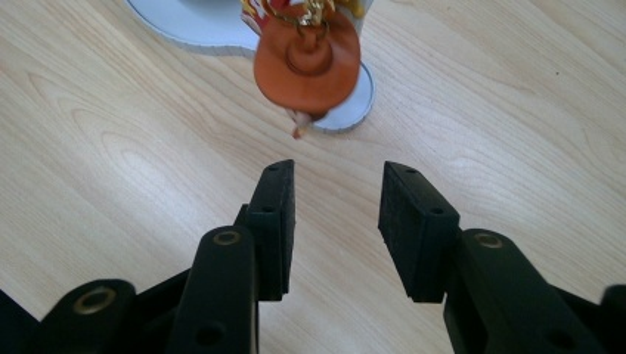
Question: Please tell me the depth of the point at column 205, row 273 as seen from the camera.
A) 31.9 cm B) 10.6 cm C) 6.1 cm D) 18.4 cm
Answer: C)

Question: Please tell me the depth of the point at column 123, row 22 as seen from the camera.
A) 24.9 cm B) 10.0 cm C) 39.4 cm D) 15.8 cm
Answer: A)

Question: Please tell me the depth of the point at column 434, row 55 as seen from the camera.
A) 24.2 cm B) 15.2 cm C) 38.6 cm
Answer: A)

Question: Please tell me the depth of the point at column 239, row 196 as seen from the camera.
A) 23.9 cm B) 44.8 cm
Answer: A)

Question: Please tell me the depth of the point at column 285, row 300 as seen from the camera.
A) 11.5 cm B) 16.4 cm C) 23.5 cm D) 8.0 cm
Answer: C)

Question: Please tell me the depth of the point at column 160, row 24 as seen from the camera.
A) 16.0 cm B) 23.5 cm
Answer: B)

